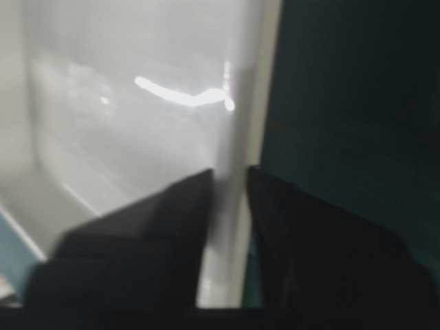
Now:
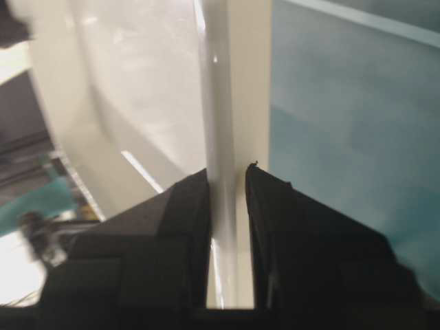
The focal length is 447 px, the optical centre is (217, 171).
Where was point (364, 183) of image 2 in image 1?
out of view
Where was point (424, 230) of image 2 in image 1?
out of view
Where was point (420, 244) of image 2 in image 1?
out of view
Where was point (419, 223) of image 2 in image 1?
out of view
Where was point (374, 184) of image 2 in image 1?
out of view
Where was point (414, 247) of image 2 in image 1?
out of view
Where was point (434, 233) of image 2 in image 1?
out of view
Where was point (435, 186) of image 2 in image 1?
out of view
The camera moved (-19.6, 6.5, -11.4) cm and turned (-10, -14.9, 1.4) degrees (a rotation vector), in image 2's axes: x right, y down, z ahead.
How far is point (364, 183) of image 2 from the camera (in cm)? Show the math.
Same point in image 1: out of view, so can't triangulate
Depth by eye ≈ 55.4 cm
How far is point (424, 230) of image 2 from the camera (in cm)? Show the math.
Same point in image 1: out of view, so can't triangulate
Depth by eye ≈ 49.8 cm
